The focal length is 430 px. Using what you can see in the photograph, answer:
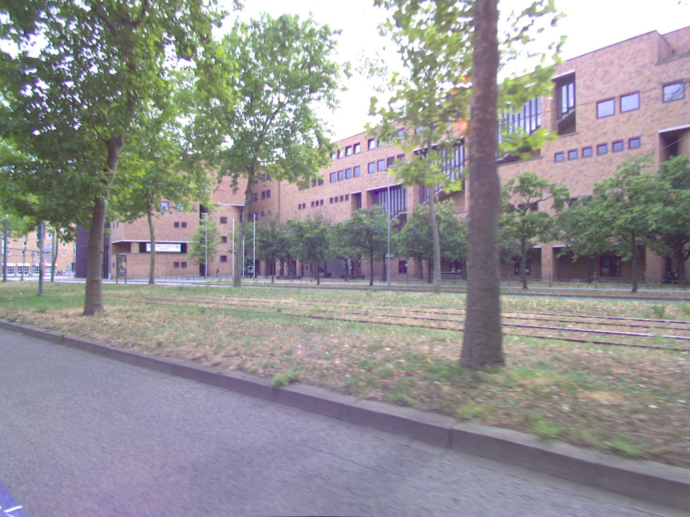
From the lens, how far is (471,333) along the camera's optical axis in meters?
8.90

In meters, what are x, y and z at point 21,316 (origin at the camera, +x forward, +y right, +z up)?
(12.11, -9.52, -1.68)

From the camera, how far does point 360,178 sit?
205 ft

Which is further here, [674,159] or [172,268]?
[172,268]

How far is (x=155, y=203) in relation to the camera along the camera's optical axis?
32.9 metres

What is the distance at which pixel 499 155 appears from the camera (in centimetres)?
497

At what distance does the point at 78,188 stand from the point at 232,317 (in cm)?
481

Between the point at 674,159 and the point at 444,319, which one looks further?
the point at 674,159

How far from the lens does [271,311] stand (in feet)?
45.8

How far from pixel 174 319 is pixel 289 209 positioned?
6597 centimetres

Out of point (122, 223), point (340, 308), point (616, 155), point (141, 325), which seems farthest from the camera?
point (616, 155)

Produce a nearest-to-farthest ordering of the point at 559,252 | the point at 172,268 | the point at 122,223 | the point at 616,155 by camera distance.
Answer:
1. the point at 122,223
2. the point at 616,155
3. the point at 559,252
4. the point at 172,268

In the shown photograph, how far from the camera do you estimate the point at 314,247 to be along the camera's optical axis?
1474 inches

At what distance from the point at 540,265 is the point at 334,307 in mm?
37894

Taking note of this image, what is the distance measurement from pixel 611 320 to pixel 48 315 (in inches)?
620

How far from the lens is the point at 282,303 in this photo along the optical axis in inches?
713

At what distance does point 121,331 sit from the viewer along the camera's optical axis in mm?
8803

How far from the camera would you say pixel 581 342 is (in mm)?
7723

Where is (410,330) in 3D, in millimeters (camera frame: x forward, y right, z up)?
(8978, 1332, -1446)

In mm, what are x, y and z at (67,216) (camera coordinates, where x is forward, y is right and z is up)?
(10790, -7247, 1052)

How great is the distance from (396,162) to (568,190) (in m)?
24.0

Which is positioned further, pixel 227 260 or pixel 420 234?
pixel 227 260

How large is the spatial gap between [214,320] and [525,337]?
6876 mm
